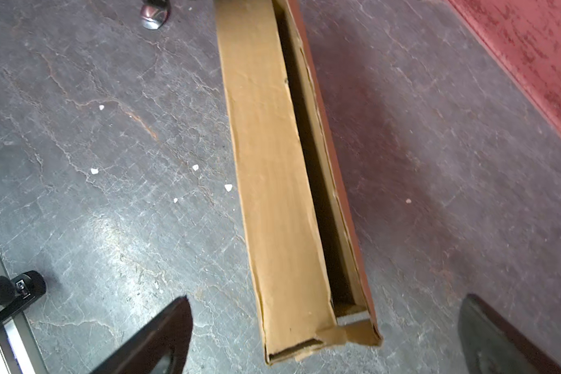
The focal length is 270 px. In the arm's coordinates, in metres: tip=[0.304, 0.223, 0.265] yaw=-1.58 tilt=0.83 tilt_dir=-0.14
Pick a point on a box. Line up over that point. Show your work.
Box: at (313, 300)
Going straight down, the gripper lands at: (301, 293)
Offset right in the image ≈ 0.008 m
Offset up in the image ≈ -0.004 m
Image right, in the arm's axes = (cos(yaw), sin(yaw)) = (cos(-1.58), sin(-1.58)) = (-0.009, -1.000)
Image up, in the arm's axes = (-sin(yaw), cos(yaw)) = (1.000, -0.009)
Move = offset right × image right + offset up × image up = 0.008 × (-0.009, -1.000) + (-0.004) × (1.000, -0.009) = (-0.004, -0.008) m
Target = tip + move = (0.304, 0.223) + (-0.004, -0.008) = (0.300, 0.215) m
Length of the move = √((-0.004)² + (-0.008)²) = 0.009 m
Lined up before moving (within 0.02 m)? 0.009 < 0.02, so yes
